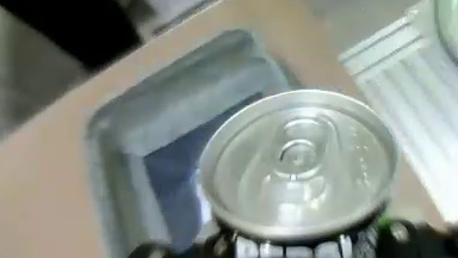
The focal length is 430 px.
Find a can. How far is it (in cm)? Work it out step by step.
Position in the image: (299, 169)
Edges: (203, 190), (397, 144)
Size in the image = sqrt((397 - 203)^2 + (190 - 144)^2) = 199 px
Real size ≈ 5.1 cm
Distance = focal length * real size / size in the image = 430 * 5.1 / 199 = 11.0 cm
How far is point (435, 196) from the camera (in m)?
0.507
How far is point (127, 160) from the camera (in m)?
0.475
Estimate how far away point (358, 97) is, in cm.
45.4
